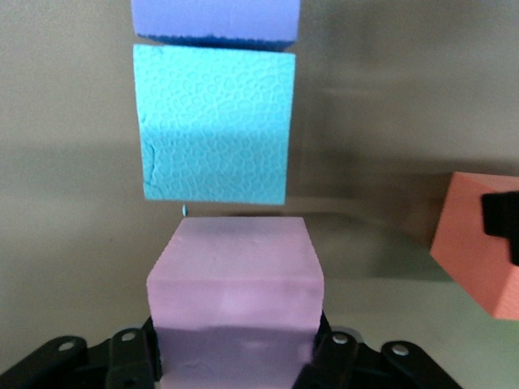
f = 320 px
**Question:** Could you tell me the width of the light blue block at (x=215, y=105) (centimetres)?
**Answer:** 5.8cm

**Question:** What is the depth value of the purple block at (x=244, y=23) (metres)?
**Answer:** 0.111m

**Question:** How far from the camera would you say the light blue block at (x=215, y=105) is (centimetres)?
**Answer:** 11.9cm

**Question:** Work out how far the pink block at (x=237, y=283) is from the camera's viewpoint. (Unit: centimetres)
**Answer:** 10.9cm

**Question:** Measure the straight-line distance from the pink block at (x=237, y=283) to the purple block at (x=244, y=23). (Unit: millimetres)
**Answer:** 91mm

